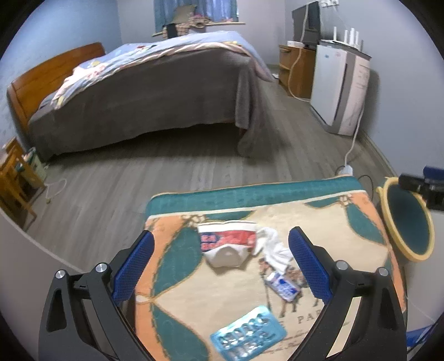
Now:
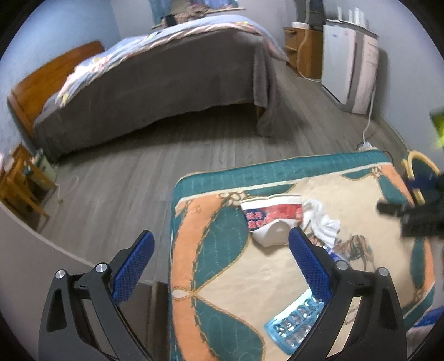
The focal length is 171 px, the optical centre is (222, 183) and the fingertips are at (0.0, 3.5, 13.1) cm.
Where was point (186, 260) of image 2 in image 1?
[148, 271]
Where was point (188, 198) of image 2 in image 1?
[155, 216]
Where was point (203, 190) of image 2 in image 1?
[168, 210]
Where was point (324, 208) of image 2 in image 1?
[280, 236]
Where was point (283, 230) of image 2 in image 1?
[232, 254]
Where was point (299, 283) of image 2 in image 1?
[246, 303]
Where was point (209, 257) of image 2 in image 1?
[167, 270]
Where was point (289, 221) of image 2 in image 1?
[238, 247]
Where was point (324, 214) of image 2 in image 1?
[278, 242]
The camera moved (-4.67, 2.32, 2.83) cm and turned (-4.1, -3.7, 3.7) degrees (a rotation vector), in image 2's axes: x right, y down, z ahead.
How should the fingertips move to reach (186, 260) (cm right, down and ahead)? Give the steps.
Match in image 1: (148, 271)
Lens distortion: too large to triangulate
Depth by eye ~ 23.5 cm
Right of the camera ~ -5.4 cm
Down from the camera ~ 11.5 cm
Offset = (right, down, depth) - fingertips = (-5.4, 11.5, 23.5) - (0.0, 3.5, 13.1) = (-5.4, 8.0, 10.4) cm
Between the fingers? no
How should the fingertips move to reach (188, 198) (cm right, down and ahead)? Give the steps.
Match in image 1: (155, 216)
Lens distortion: too large to triangulate
Depth by eye ~ 30.0 cm
Right of the camera ~ -6.2 cm
Down from the camera ~ 2.7 cm
Offset = (right, down, depth) - fingertips = (-6.2, 2.7, 30.0) - (0.0, 3.5, 13.1) = (-6.2, -0.8, 16.9) cm
Between the fingers? no
